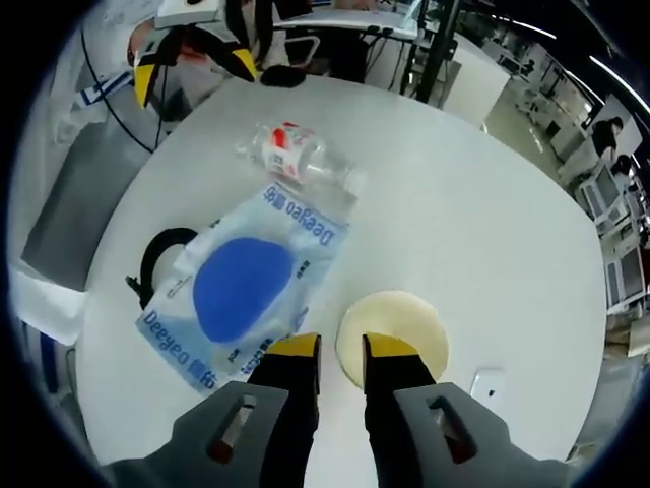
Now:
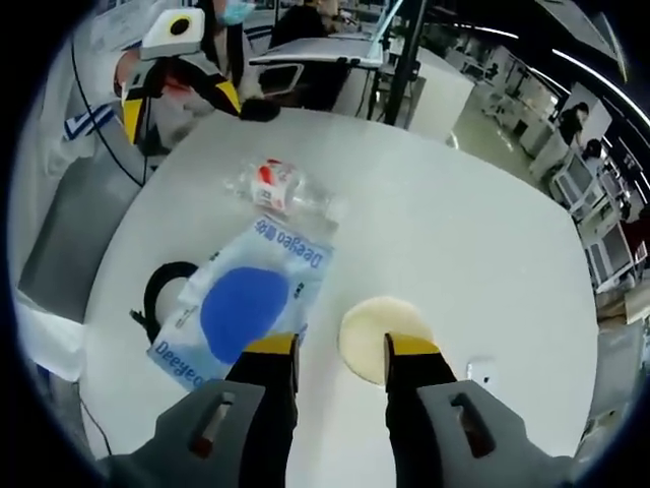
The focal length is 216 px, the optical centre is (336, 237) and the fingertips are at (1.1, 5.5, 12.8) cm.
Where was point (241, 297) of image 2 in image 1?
[240, 270]
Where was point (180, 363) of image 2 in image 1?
[166, 336]
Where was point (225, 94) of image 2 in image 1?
[242, 60]
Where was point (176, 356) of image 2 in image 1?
[163, 328]
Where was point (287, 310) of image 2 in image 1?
[289, 290]
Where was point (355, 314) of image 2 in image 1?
[364, 306]
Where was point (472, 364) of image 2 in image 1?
[480, 374]
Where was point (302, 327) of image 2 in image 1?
[302, 311]
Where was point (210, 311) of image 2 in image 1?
[205, 283]
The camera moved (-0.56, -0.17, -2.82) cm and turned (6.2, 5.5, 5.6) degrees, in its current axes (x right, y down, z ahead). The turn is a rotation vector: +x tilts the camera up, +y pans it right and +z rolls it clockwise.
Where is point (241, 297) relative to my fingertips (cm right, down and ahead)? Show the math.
Same point in image 1: (240, 270)
Lens distortion: too large to triangulate
Depth ~ 19.5 cm
Right of the camera ~ -9.5 cm
Down from the camera ~ 6.0 cm
From the fingertips = (right, down, depth) - fingertips = (-9.5, 6.0, 19.5) - (1.1, 5.5, 12.8) = (-10.6, 0.5, 6.7) cm
Between the fingers? no
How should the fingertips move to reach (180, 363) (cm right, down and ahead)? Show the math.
Same point in image 1: (166, 336)
Lens distortion: large, but it mostly cancels out here
Corrected for the turn = (166, 336) rotated by (-6.2, -5.5, -5.6) degrees = (130, 397)
Shift in x = 130 - 180 = -50 px
Pixels from centre = 130 - 336 = -206 px
Depth = (focal length * move right - pixels from centre * move ahead) / shift = (216 * (-0.56) - (-206) * (-2.82)) / (-50) = (-120.96 - 580.92) / (-50) = -701.88 / (-50) = 14.0 cm
Right of the camera ~ -15.2 cm
Down from the camera ~ 12.3 cm
From the fingertips = (right, down, depth) - fingertips = (-15.2, 12.3, 14.0) - (1.1, 5.5, 12.8) = (-16.3, 6.8, 1.2) cm
Between the fingers? no
